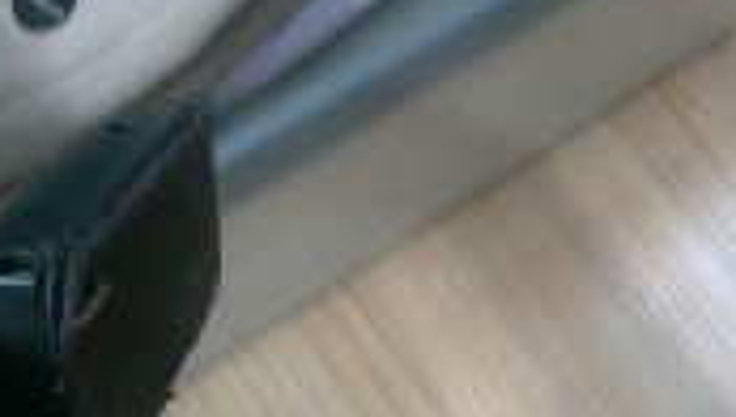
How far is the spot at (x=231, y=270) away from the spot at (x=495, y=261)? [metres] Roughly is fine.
0.07 m.
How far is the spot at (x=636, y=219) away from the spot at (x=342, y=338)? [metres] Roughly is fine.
0.08 m.
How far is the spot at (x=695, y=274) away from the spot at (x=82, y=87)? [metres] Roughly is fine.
0.15 m.
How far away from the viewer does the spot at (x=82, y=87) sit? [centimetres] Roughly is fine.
20 cm.
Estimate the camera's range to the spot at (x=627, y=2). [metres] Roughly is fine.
0.20 m.
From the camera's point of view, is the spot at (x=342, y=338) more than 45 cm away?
No.
